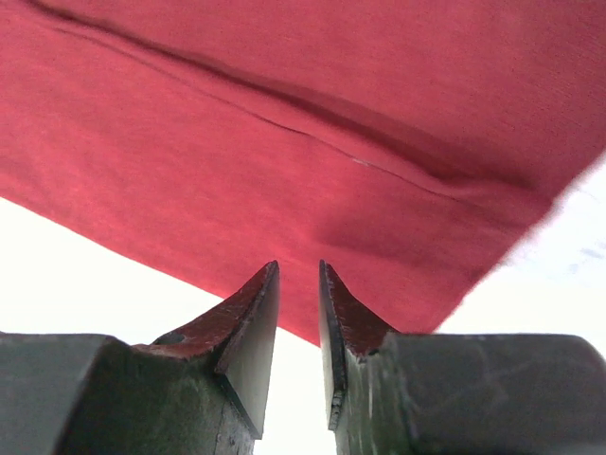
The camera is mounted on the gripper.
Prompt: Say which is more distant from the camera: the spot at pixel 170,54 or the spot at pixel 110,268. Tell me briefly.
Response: The spot at pixel 110,268, I'd say.

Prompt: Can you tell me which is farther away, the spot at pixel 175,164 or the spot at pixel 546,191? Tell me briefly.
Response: the spot at pixel 175,164

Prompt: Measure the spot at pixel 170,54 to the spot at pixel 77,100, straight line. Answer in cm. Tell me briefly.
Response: Looks like 5.9 centimeters.

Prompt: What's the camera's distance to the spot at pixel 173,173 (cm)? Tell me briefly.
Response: Maybe 17.3 centimeters.

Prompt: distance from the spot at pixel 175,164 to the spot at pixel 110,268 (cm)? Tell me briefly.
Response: Straight line: 11.4 centimeters.

